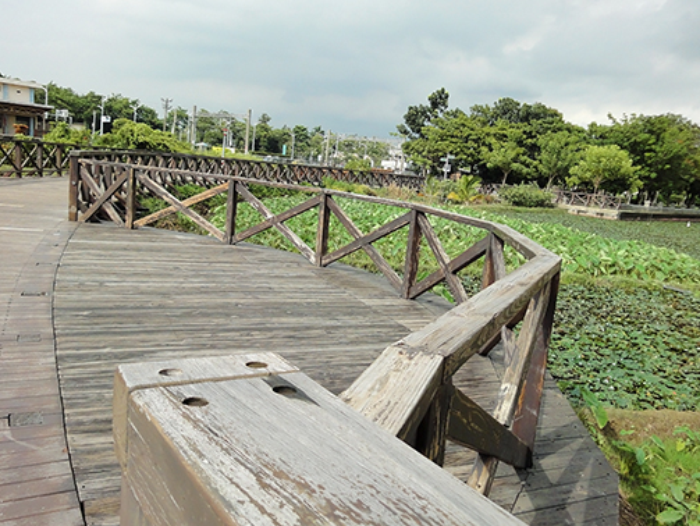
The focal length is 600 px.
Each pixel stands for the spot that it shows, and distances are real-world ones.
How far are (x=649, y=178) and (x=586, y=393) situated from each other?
43669 millimetres

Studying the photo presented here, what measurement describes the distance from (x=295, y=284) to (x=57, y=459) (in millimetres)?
3587

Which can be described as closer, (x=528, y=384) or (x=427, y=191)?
(x=528, y=384)

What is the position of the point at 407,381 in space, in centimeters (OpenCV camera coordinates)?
(9, 20, 100)

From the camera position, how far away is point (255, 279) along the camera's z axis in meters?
5.81

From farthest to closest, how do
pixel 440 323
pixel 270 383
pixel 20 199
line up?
pixel 20 199
pixel 440 323
pixel 270 383

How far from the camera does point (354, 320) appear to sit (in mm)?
4601

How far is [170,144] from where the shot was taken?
2155 cm

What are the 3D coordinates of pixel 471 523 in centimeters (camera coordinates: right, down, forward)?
(10, 22, 51)

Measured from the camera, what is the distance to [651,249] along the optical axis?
42.4 ft

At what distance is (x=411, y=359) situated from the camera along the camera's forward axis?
109 cm

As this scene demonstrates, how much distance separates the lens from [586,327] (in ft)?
22.9

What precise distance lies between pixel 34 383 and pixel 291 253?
461cm

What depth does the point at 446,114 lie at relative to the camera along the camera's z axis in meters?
56.6

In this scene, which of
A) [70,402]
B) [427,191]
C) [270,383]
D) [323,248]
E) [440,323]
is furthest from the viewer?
[427,191]

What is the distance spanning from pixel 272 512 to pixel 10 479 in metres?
1.98

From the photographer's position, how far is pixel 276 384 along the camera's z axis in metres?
0.77

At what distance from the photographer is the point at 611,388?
515cm

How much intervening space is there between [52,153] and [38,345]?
59.2 ft

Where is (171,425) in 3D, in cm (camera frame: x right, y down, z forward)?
(-18, 17, 62)

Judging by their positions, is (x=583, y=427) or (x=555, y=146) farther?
(x=555, y=146)

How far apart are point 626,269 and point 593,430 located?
7601 millimetres

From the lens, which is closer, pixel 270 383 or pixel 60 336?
pixel 270 383
